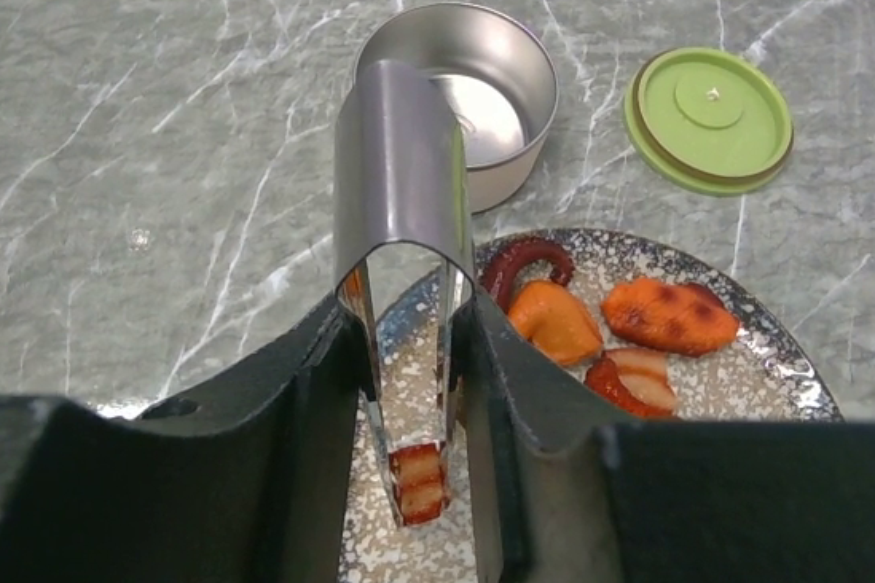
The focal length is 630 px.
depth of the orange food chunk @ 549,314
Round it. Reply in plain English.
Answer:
Maybe 33cm.
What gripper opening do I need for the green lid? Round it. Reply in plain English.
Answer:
11cm, roughly.
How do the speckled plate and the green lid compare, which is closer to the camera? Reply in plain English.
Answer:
The speckled plate, by the look of it.
